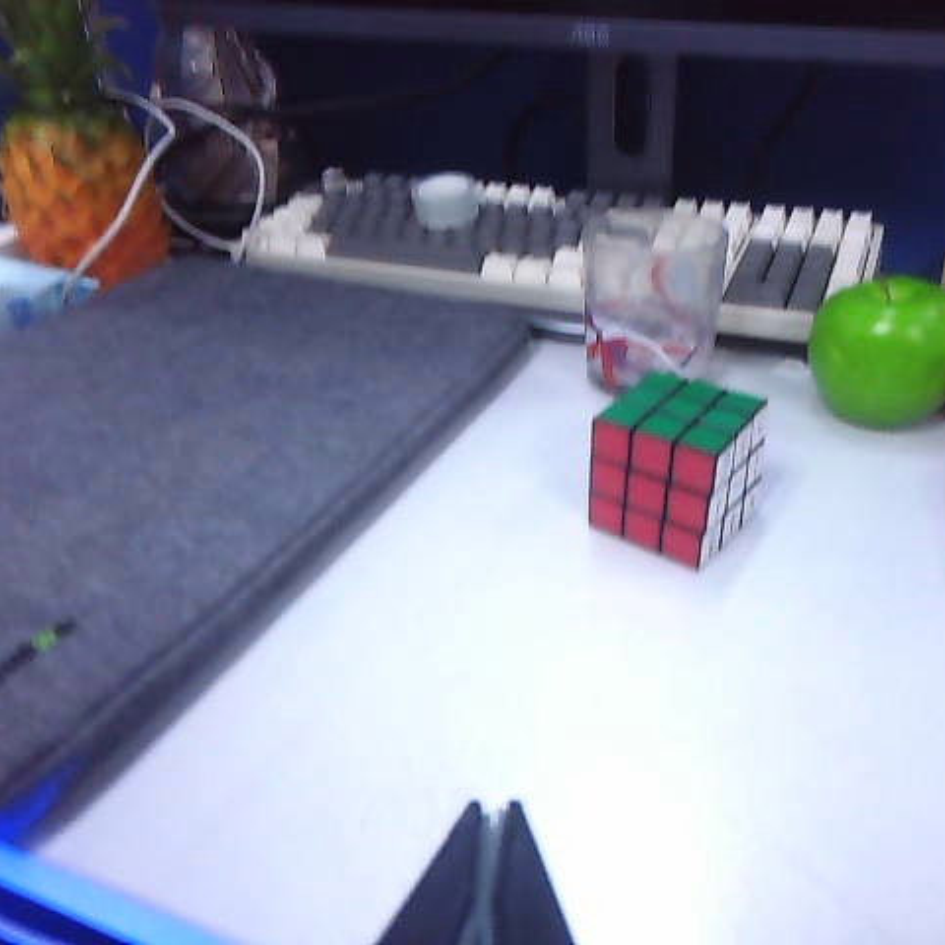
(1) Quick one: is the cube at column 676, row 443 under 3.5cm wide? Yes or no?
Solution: no
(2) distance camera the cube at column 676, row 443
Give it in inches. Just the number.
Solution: 13.7
